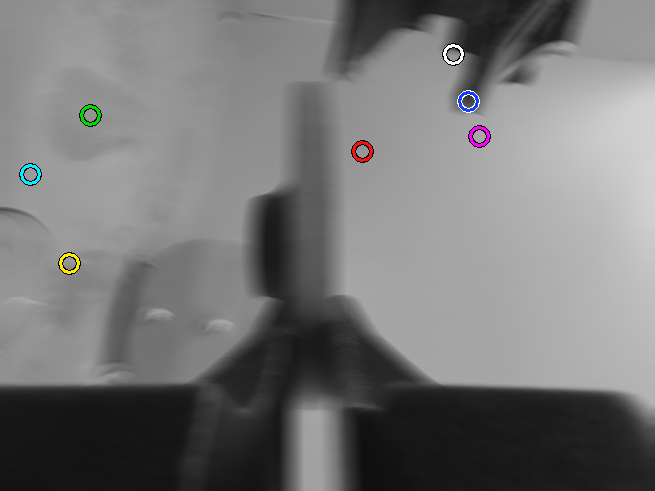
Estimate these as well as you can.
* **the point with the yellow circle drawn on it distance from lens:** 45.2 cm
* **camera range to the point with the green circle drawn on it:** 45.4 cm
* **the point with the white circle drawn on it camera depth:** 86.7 cm
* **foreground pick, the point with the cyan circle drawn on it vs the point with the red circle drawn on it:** the point with the cyan circle drawn on it
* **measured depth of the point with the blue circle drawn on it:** 17.6 cm
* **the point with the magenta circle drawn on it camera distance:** 82.9 cm
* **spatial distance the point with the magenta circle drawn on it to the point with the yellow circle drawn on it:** 70.1 cm
